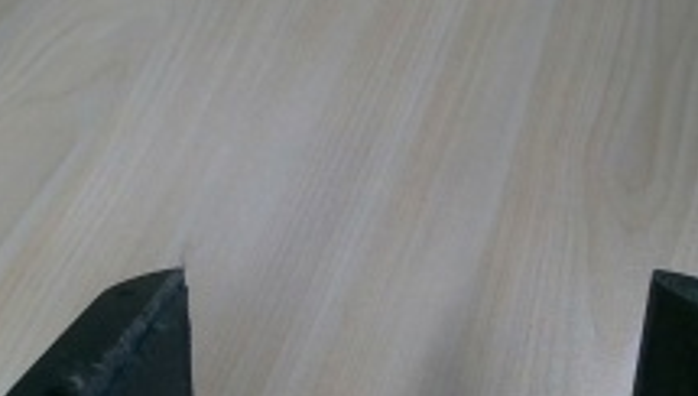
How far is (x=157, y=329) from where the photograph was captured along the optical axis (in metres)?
0.090

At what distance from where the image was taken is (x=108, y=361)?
78 millimetres

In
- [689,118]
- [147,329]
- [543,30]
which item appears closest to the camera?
[147,329]

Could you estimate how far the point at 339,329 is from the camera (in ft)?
0.584

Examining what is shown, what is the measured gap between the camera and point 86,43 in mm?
237

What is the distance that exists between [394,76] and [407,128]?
2.2cm

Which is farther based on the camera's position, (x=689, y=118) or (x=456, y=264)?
(x=689, y=118)

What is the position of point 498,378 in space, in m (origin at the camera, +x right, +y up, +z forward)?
(0.037, -0.045, 0.170)

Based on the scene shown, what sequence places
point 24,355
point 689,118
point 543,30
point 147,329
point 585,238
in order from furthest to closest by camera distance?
point 543,30 → point 689,118 → point 585,238 → point 24,355 → point 147,329

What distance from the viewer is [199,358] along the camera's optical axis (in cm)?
17.3

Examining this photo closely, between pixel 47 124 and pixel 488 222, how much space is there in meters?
0.135

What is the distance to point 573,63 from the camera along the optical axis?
0.233 m

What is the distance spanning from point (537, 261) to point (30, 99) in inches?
6.31

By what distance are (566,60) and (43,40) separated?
17.1 centimetres

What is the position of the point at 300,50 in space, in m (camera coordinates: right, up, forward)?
(-0.016, 0.047, 0.235)

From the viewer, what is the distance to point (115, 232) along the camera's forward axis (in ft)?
0.639

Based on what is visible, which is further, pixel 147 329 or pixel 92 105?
pixel 92 105

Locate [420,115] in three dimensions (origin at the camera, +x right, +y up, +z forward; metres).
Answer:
(0.022, 0.025, 0.219)

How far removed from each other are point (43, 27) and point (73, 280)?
3.94 inches

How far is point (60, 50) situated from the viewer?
235 millimetres

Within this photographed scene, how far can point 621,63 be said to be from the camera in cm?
23.3

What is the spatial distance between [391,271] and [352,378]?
0.105 feet

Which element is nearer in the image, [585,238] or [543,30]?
[585,238]
